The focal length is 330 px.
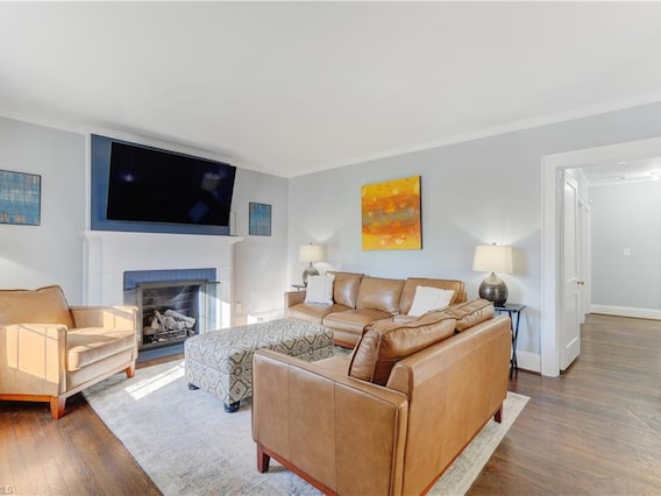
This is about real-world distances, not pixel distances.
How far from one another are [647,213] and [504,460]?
6.32 meters

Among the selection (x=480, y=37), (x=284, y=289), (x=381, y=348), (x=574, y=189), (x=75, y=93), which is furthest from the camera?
(x=284, y=289)

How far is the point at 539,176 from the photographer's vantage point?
130 inches

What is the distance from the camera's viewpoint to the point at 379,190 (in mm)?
4534

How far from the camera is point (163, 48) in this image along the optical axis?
85.6 inches

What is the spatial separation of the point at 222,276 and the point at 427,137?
10.4 feet

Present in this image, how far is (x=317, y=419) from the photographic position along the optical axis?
4.86 ft

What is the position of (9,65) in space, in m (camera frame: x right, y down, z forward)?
(-2.29, -1.30, 2.42)

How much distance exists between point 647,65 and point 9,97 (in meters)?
5.04

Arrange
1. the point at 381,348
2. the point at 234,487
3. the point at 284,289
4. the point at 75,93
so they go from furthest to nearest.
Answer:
the point at 284,289, the point at 75,93, the point at 234,487, the point at 381,348

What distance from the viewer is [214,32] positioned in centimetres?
202

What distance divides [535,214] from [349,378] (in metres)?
2.88

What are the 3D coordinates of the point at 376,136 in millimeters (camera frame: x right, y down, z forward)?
(542, -1309, 3922)

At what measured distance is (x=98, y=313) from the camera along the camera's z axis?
320cm

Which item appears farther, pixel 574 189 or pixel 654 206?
pixel 654 206

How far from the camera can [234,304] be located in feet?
16.0

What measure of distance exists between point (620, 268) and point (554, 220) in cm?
432

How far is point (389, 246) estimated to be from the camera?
14.6 ft

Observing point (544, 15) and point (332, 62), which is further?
point (332, 62)

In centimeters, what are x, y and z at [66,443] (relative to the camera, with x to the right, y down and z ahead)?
(-165, 122, 212)

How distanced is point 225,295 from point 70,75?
286cm

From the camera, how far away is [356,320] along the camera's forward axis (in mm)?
3663
